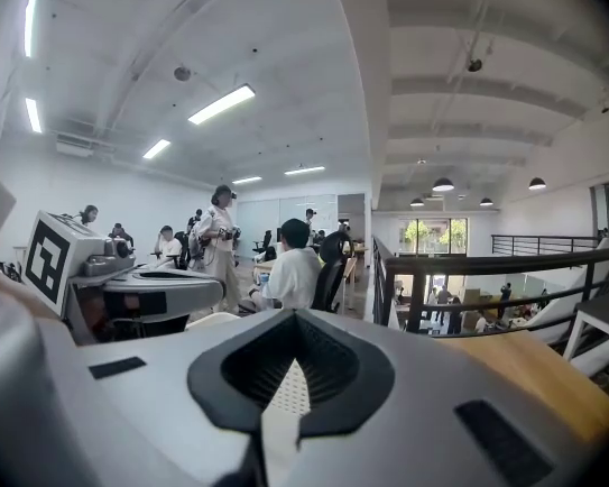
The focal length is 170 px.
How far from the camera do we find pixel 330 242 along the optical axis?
88.8cm

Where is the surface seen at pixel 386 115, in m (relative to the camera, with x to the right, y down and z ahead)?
(0.715, -1.070, 1.133)

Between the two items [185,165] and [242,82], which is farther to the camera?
[185,165]

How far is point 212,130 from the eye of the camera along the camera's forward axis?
10.685 feet

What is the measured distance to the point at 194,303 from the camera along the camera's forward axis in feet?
0.405

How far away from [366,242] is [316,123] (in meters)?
3.508

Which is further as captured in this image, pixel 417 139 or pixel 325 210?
pixel 325 210

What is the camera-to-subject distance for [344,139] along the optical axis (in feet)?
12.946

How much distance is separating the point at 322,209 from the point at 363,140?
7.668ft

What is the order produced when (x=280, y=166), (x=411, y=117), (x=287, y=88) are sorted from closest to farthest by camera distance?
1. (x=287, y=88)
2. (x=411, y=117)
3. (x=280, y=166)

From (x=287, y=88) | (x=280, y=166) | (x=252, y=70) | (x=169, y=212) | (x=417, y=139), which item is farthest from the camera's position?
(x=280, y=166)

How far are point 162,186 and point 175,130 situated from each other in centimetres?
185.4

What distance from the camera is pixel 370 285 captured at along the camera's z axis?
129.71 inches

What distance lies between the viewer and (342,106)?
8.775 feet

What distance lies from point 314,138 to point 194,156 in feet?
12.533

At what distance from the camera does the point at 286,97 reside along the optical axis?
7.998ft

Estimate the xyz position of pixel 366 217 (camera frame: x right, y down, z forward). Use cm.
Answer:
(185.3, -76.8, 489.8)

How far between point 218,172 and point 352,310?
6237 mm

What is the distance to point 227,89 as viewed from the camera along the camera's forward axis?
6.776 ft

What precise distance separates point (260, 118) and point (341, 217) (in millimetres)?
3524

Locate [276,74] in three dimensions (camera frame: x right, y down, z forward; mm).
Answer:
(-412, -2636, 1895)

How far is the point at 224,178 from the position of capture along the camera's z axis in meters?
5.690

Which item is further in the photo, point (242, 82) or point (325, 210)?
point (325, 210)
